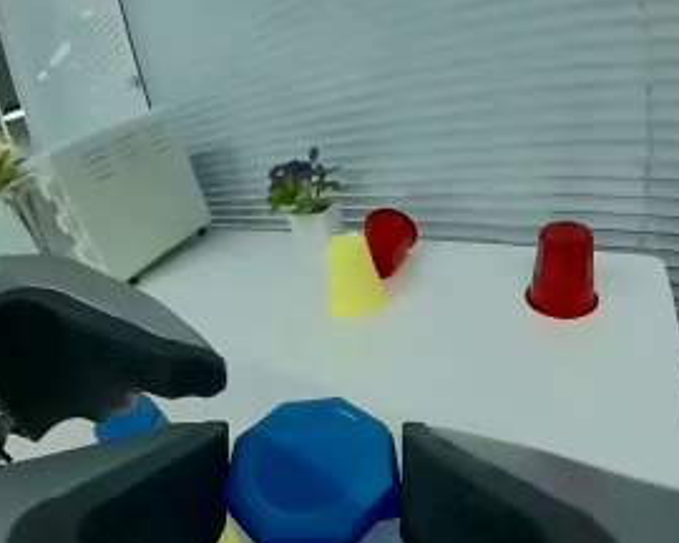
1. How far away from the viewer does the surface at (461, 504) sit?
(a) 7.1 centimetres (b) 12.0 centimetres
a
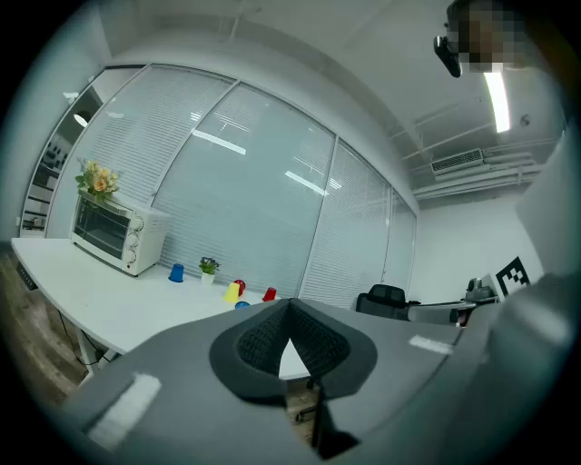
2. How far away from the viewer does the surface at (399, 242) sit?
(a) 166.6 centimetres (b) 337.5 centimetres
a
